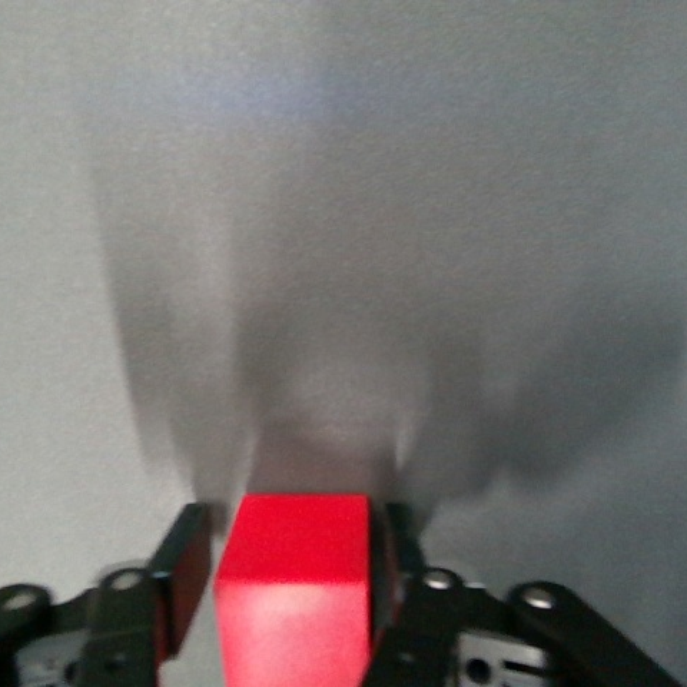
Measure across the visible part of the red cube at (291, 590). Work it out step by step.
True size: about 3.5 cm
Edge pixels: (215, 590), (371, 590)
Size in pixels = 371 - 215 = 156 px
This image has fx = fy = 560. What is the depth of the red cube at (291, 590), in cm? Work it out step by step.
Distance = focal length * true size / size in pixels = 560 * 3.5 / 156 = 12.6 cm
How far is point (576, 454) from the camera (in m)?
0.145
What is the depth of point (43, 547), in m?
0.163
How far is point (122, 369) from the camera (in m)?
0.146
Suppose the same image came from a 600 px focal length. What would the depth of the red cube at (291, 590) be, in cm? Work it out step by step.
Distance = focal length * true size / size in pixels = 600 * 3.5 / 156 = 13.5 cm
